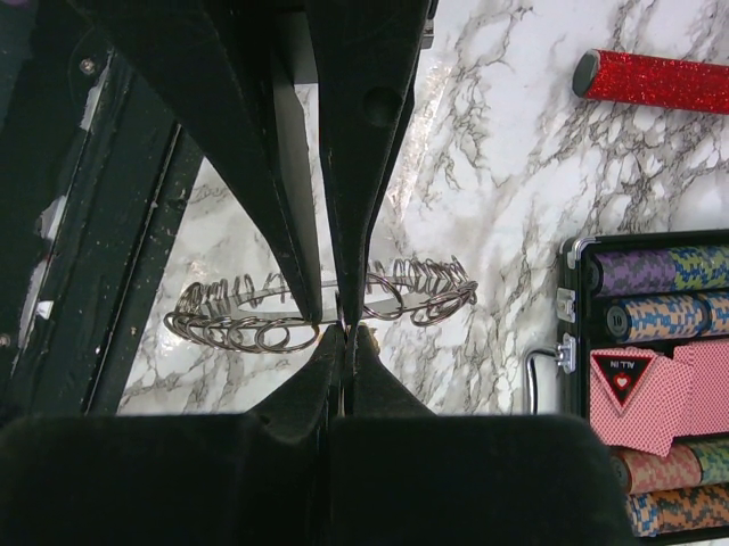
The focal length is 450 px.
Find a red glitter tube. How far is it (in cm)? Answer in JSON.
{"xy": [616, 76], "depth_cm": 36.8}
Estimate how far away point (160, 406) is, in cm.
39.6
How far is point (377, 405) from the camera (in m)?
0.08
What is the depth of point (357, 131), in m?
0.09
